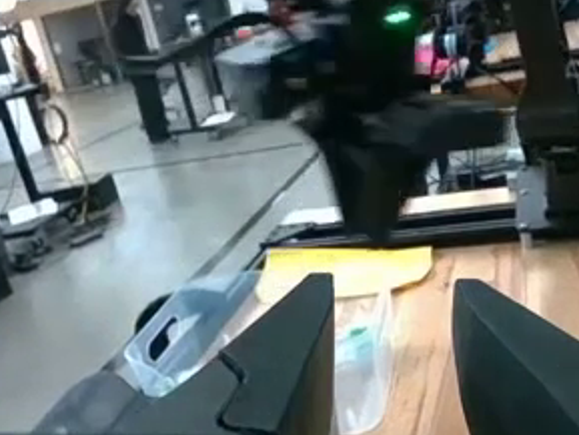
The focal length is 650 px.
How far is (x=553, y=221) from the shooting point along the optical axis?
0.720 m

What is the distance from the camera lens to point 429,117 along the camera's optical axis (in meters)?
0.308

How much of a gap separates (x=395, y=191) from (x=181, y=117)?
6.466m

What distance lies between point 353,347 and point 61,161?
5512 mm

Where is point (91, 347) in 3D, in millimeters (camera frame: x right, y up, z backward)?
(-889, -587, -3013)

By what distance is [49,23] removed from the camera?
19.657ft

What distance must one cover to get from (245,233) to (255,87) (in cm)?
368.8

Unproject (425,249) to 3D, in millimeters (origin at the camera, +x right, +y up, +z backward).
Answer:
(164, -38, -770)

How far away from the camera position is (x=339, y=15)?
336mm

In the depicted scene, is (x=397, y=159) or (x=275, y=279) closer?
(x=397, y=159)

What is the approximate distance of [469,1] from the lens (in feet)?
6.620

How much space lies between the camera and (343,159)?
0.375m

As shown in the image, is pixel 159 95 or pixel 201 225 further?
pixel 159 95

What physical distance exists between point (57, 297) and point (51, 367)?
2.840 ft

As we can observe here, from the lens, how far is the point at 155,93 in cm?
652.4

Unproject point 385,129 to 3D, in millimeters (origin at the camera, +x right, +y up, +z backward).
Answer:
(49, 45, -325)

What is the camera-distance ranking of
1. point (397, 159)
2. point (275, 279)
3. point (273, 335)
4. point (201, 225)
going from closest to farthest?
1. point (273, 335)
2. point (397, 159)
3. point (275, 279)
4. point (201, 225)

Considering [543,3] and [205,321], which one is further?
[205,321]

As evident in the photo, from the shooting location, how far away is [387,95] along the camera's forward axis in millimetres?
356

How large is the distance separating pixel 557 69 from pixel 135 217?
458.8cm

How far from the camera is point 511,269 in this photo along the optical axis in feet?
2.244

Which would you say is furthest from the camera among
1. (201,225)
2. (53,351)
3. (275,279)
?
(201,225)

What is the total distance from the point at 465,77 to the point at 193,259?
218.9cm
